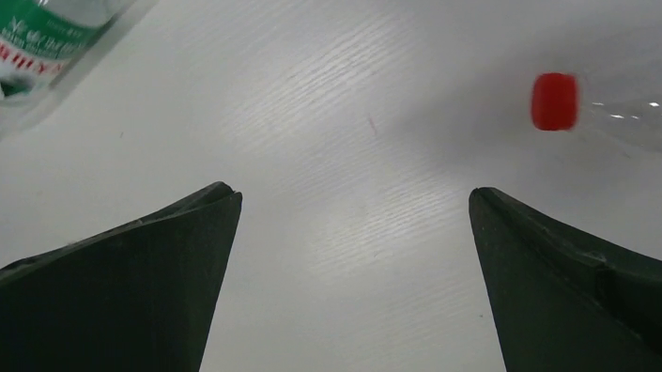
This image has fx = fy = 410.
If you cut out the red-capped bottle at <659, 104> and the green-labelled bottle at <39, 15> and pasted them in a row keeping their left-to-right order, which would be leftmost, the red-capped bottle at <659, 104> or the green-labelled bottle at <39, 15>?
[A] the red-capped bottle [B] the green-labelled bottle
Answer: [B] the green-labelled bottle
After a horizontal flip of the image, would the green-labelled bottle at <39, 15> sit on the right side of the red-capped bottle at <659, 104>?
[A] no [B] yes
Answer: [B] yes
